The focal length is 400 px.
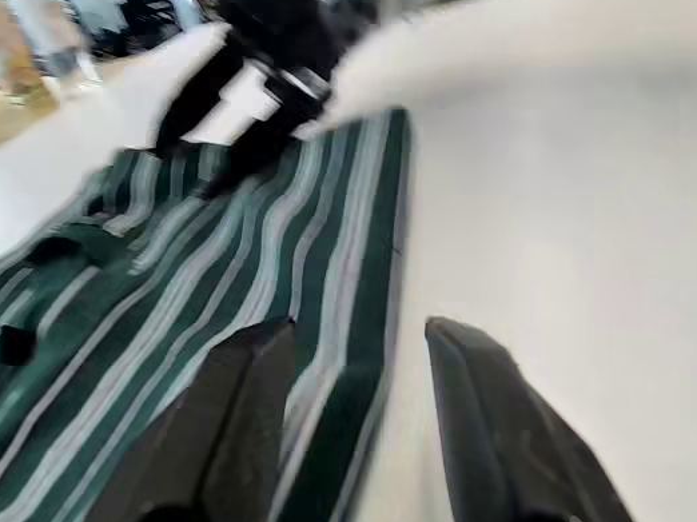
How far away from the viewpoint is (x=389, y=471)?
0.359 feet

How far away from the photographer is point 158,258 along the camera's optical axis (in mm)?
220

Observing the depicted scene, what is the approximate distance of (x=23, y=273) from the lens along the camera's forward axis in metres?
0.237

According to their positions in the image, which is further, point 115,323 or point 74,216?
point 74,216

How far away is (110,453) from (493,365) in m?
0.133

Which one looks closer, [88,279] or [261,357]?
[261,357]

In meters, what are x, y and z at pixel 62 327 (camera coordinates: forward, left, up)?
(0.188, 0.134, -0.031)

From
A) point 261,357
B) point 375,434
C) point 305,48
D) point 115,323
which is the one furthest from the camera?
point 305,48

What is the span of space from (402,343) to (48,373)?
5.90 inches

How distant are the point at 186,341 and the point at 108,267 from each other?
0.288 feet

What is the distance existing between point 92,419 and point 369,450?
0.106 meters

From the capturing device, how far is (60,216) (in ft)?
0.949

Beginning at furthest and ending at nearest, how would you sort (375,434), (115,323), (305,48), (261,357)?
(305,48), (115,323), (375,434), (261,357)

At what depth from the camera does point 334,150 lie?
0.264m

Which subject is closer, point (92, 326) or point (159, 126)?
point (92, 326)

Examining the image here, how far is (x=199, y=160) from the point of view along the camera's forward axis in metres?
0.277

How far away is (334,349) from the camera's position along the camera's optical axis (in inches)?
5.73

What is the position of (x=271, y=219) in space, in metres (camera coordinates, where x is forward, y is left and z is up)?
(0.220, 0.042, 0.022)

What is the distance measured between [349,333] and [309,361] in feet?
0.060

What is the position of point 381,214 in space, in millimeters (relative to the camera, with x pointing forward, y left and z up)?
(204, -16, 23)

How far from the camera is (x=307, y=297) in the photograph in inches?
6.67

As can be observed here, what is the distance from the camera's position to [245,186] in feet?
0.851

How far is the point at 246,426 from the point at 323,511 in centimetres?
5.8
